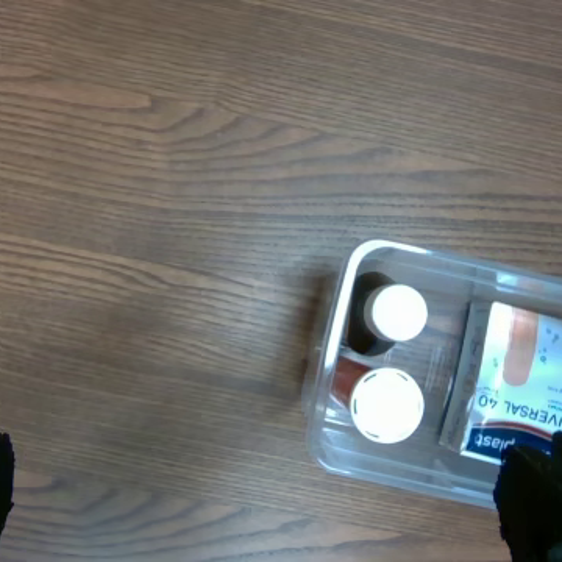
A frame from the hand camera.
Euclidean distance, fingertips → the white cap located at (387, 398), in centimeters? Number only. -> 15.1
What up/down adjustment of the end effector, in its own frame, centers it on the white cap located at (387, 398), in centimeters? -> 7.8 down
